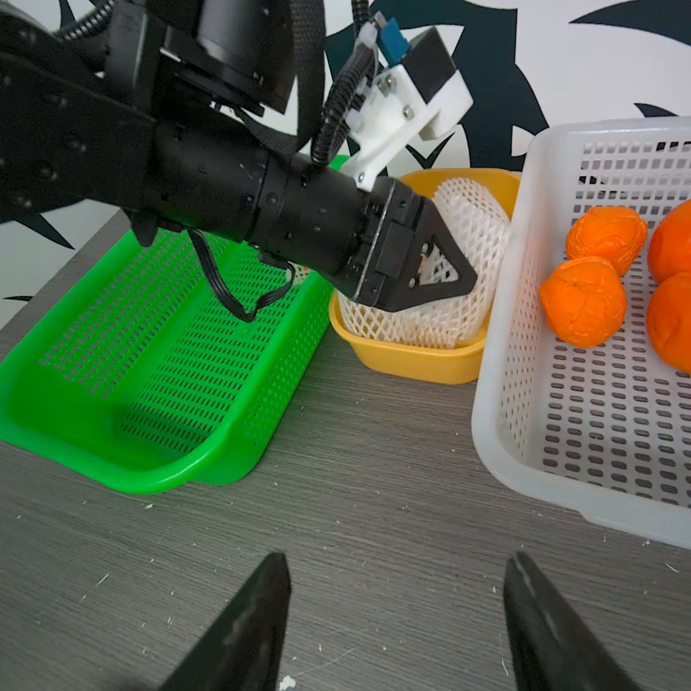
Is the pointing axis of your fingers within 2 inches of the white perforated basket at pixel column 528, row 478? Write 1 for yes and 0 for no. 0
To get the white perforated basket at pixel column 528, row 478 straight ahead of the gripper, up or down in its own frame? down
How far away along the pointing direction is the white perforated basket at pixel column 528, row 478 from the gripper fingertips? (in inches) 3.5 inches
